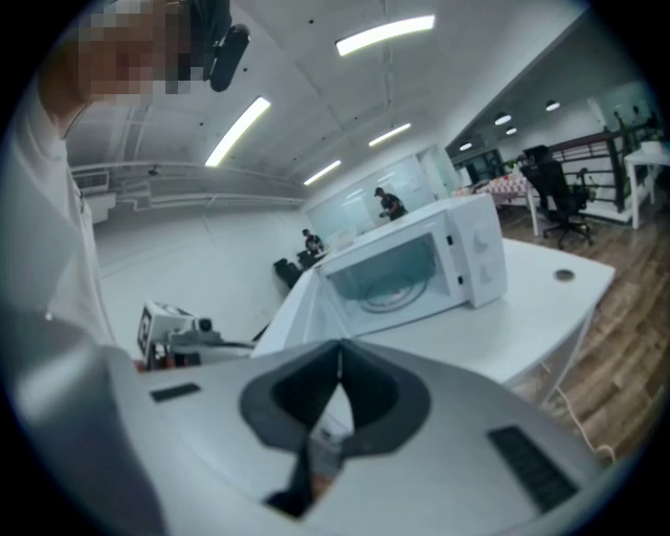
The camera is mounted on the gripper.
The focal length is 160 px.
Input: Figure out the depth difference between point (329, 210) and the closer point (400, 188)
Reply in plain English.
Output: Roughly 79 cm.
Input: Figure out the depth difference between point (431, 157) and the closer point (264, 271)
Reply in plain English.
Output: Roughly 62 cm.
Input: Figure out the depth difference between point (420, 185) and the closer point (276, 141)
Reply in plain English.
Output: Roughly 120 cm.
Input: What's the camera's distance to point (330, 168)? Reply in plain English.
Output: The depth is 423 cm.
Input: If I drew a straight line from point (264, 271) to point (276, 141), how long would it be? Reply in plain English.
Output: roughly 316 cm
